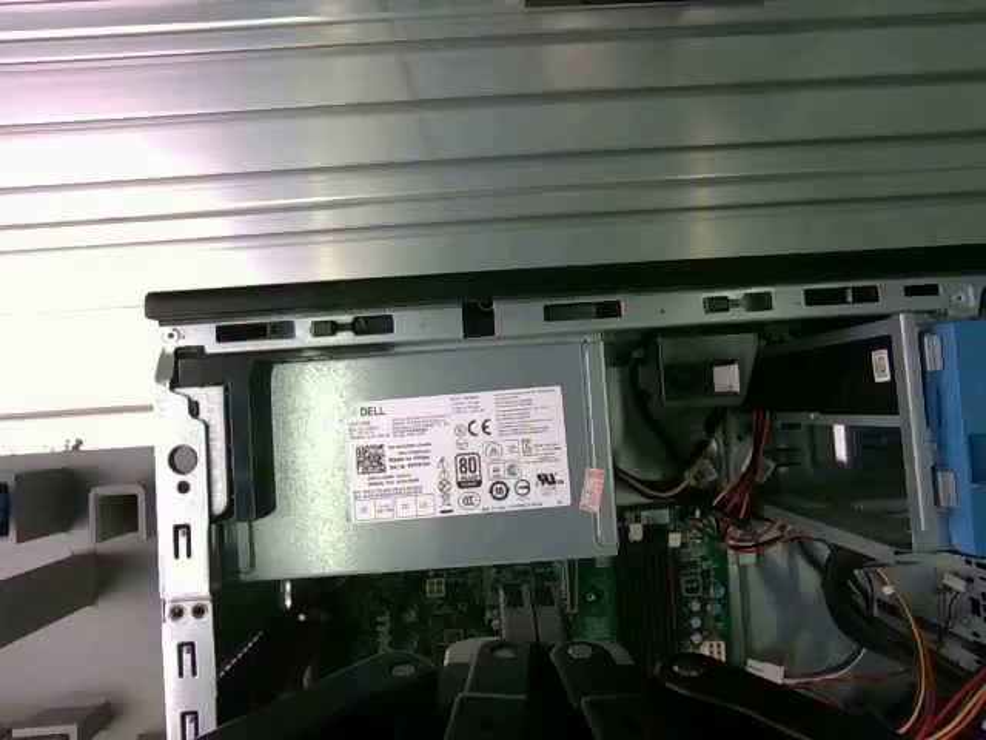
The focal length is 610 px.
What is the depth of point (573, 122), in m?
0.386
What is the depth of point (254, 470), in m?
0.206
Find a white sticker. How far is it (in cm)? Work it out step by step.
Location: (464, 454)
Endpoints: (349, 463), (565, 446)
Apparent span = √((565 − 349)² + (463 − 446)²) = 217 px
Real span ≈ 7.7 cm
Distance from the camera = focal length × real span / apparent span = 610 × 7.7 / 217 = 21.6 cm
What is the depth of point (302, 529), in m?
0.213
